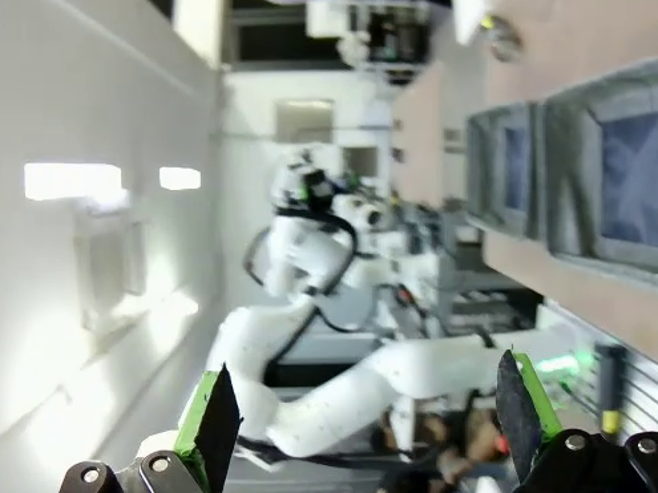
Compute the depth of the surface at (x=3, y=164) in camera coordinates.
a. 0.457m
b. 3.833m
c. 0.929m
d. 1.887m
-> d
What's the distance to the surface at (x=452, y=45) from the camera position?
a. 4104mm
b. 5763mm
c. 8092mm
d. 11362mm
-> a
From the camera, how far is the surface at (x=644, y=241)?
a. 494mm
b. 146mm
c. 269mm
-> a
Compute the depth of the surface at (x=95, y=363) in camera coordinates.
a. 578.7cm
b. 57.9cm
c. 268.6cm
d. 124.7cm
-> c
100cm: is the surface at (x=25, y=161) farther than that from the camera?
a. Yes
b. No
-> a
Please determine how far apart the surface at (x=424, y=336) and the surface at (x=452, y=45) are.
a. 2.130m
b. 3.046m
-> b
